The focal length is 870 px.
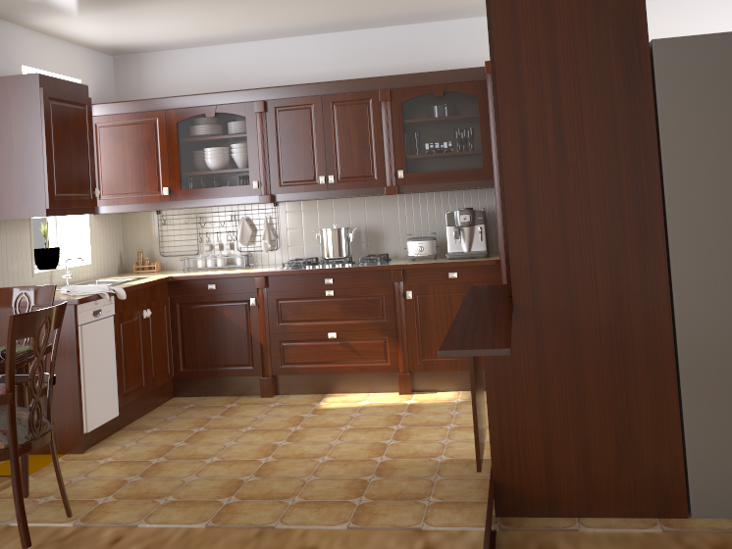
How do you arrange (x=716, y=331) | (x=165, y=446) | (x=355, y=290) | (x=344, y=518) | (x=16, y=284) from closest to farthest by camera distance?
(x=716, y=331) < (x=344, y=518) < (x=165, y=446) < (x=16, y=284) < (x=355, y=290)

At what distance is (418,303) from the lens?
5542 mm

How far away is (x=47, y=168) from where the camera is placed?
15.0 feet

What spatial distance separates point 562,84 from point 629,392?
1165mm

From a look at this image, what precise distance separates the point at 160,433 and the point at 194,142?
6.47 feet

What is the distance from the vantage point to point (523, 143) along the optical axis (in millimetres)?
3276

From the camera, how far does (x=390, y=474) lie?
4.01 metres

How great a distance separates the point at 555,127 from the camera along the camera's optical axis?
3.25m

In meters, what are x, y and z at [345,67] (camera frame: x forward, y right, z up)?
(6.05, -0.14, 1.47)

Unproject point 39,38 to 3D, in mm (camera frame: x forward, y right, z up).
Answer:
(5341, -2085, 1498)

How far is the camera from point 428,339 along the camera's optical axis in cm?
555

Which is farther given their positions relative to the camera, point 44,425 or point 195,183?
point 195,183

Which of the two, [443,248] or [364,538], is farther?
[443,248]

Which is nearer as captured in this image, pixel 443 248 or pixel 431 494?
pixel 431 494

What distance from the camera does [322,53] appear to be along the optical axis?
6.07 meters

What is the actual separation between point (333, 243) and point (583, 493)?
2812 millimetres

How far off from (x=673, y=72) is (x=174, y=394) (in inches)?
156

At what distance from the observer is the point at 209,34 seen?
5.80 m

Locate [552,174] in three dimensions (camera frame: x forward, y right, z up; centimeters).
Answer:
(327, 70, 38)

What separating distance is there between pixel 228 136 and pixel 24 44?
1.41 m

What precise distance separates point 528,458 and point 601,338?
1.73ft

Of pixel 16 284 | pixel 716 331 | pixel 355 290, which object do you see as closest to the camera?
pixel 716 331

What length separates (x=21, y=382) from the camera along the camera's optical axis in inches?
125
